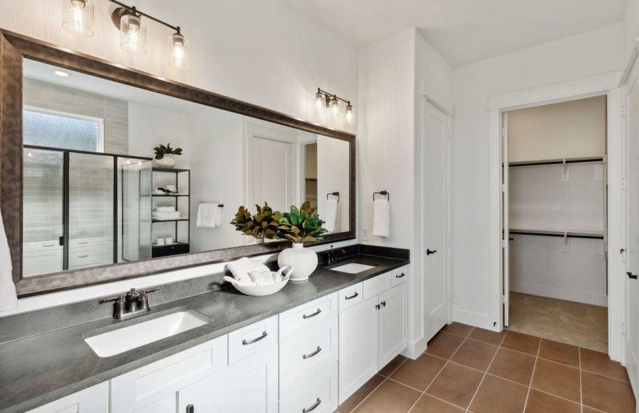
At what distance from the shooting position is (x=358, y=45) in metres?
3.10

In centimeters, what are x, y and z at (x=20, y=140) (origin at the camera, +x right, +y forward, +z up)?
(-118, 124, 26)

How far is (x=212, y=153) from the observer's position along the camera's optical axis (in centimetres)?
193

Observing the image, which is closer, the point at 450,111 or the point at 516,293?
the point at 450,111

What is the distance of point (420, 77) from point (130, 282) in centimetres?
278

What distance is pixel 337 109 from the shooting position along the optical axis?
2774mm

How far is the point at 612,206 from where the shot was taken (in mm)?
2712

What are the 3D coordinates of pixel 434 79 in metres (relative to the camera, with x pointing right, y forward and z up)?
(1.16, 3.17, 1.28)

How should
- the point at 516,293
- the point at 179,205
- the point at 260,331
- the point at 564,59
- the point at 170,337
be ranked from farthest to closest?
the point at 516,293
the point at 564,59
the point at 179,205
the point at 260,331
the point at 170,337

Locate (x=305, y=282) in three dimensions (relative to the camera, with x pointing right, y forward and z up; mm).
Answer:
(-93, 2101, -510)

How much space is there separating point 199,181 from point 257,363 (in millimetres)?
1059

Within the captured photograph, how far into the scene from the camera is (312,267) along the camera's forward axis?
6.99 feet

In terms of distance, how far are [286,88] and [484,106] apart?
2.29 m

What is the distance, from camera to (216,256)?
6.32 ft

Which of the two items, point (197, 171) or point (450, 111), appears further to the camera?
point (450, 111)

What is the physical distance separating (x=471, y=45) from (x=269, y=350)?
10.8 feet

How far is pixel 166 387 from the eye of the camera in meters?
1.17

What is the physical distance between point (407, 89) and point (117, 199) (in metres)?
2.41

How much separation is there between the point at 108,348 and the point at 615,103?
3988 millimetres

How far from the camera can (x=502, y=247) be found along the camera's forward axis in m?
3.37

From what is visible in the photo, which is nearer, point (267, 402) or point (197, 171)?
point (267, 402)

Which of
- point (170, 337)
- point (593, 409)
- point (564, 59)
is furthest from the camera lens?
point (564, 59)

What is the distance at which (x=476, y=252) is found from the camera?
3466mm
